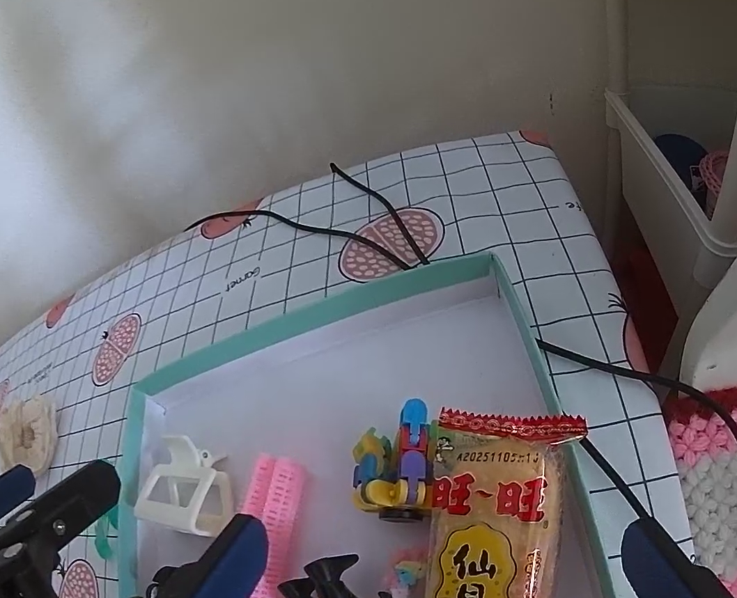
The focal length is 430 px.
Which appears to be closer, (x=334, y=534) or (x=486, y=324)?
(x=334, y=534)

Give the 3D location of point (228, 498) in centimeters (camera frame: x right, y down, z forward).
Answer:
(-7.2, 9.3, 18.6)

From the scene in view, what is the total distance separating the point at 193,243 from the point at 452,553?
0.340 m

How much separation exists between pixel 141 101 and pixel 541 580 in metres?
0.470

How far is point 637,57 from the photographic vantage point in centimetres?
26.9

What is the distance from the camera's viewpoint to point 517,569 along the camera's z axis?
10.3 cm

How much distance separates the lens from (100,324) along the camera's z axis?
1.197ft

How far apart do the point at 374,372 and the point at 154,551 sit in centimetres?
16.2

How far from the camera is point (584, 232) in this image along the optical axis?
0.224 meters

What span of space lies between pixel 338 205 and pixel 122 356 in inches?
8.38

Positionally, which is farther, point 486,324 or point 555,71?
point 555,71

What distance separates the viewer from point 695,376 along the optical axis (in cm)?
13.6

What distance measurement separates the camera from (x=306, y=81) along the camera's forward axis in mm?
349

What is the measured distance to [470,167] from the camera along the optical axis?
292 millimetres

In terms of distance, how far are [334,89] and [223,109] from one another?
106mm

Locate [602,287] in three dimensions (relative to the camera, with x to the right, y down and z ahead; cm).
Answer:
(11.9, -1.0, 19.7)

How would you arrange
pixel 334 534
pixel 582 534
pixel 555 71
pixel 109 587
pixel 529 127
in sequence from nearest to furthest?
pixel 582 534 < pixel 334 534 < pixel 109 587 < pixel 555 71 < pixel 529 127

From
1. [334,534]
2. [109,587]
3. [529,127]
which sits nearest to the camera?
[334,534]

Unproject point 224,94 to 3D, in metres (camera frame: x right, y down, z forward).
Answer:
(-0.139, -0.196, 0.355)

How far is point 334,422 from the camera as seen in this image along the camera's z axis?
0.647ft

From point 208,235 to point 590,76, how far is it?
0.363m

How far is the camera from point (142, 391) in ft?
0.772

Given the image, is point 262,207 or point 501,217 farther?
point 262,207
